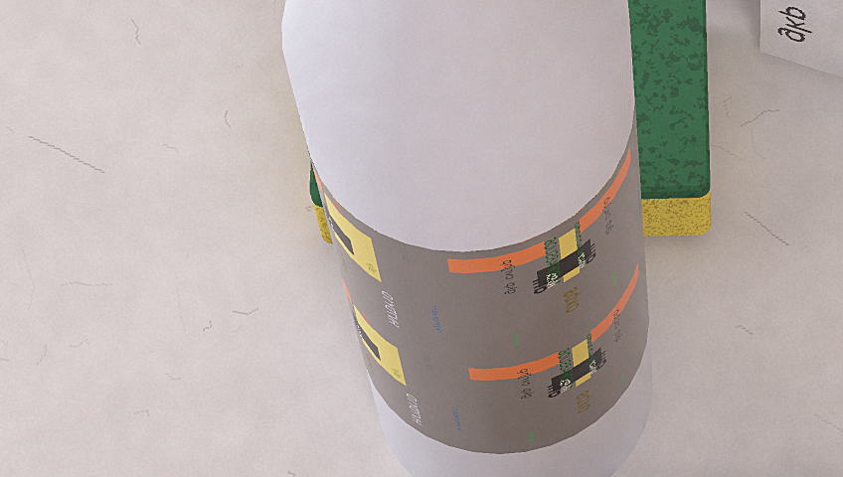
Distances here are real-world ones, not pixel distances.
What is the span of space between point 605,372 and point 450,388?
0.042 meters

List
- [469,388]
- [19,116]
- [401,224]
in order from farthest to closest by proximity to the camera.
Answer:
[19,116]
[469,388]
[401,224]

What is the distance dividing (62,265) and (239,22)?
93 millimetres

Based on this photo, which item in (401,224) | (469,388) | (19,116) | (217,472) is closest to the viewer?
(401,224)

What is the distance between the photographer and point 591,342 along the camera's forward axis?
0.700m

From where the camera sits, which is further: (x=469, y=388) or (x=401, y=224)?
(x=469, y=388)

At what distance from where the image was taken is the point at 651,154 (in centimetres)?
78.7

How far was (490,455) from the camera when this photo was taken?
73.8cm

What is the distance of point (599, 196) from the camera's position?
2.119 feet

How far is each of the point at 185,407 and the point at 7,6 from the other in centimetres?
14.8

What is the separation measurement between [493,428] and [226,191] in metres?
0.143

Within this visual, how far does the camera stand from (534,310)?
2.197 feet

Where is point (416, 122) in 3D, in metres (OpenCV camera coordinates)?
(-0.001, -0.024, 0.602)

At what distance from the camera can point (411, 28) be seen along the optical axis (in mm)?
587

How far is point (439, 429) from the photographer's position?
73.2 centimetres

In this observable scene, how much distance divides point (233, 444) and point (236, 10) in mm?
142

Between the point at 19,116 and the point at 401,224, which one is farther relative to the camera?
the point at 19,116

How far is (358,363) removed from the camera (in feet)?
2.616

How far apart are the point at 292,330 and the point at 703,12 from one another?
0.146 m

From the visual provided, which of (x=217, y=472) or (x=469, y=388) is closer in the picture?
(x=469, y=388)

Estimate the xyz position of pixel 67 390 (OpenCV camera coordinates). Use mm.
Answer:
(-99, 42, 802)

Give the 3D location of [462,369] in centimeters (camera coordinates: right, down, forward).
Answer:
(1.0, 3.2, 69.4)

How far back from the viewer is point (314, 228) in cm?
81.9
